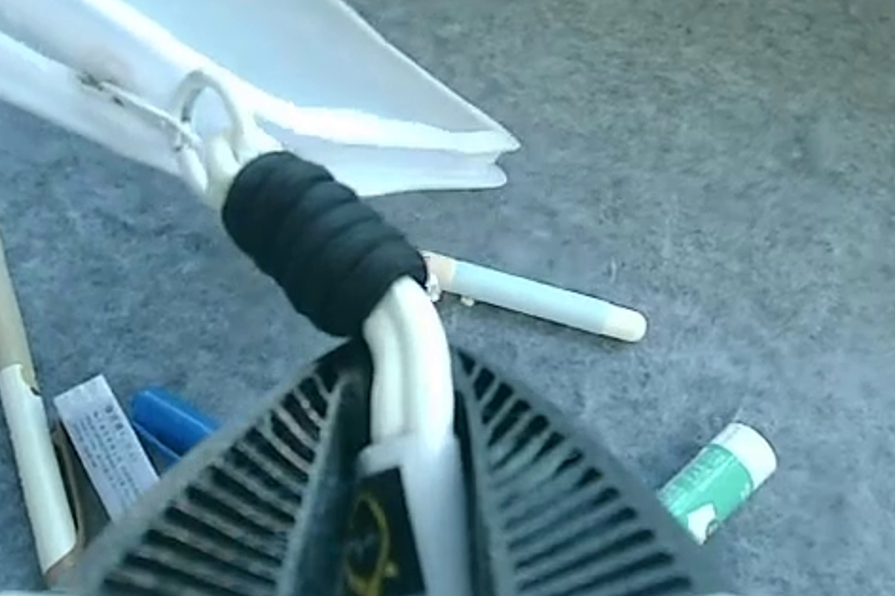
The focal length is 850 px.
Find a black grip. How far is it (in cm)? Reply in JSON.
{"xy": [323, 242], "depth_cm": 12.2}
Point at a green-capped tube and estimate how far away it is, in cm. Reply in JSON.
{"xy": [717, 483], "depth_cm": 26.6}
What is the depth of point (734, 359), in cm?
31.4
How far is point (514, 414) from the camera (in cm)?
10.8
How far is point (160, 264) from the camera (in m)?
0.305
